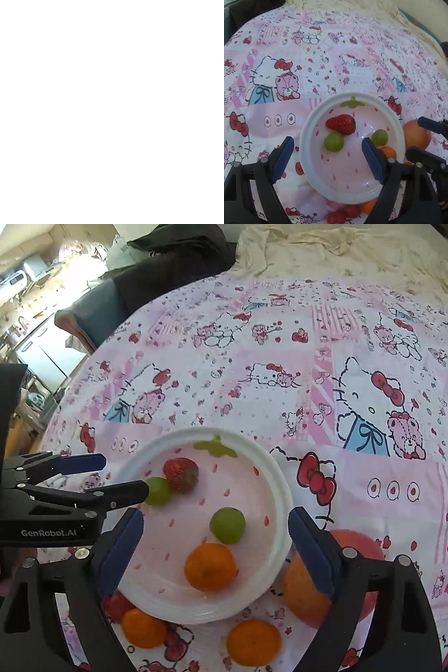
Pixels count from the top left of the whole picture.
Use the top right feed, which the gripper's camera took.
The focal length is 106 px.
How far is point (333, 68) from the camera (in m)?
0.219
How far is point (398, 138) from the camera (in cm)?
17.8
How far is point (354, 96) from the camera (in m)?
0.194
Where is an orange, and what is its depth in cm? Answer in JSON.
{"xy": [389, 152], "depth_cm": 14.8}
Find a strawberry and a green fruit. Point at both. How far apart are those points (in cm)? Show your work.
Strawberry: at (341, 124), depth ≈ 16.6 cm
Green fruit: at (333, 141), depth ≈ 15.5 cm
Offset in the image plane ≈ 2.8 cm
Depth offset = 16.6 - 15.5 = 1.1 cm
Total distance = √(offset in the image plane² + depth offset²) = √(2.8² + 1.1²) = 3.0 cm
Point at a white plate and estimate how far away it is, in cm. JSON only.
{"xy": [306, 155], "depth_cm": 14.3}
